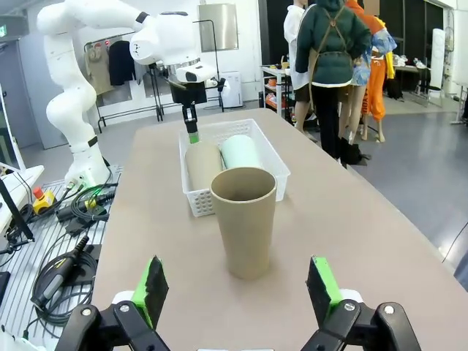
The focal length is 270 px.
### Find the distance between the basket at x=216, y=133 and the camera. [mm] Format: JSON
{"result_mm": 718}

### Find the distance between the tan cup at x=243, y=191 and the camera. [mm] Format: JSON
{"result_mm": 381}

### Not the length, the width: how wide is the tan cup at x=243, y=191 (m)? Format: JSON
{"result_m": 0.071}

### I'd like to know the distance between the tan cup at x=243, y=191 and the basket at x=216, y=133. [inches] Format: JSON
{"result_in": 14.8}

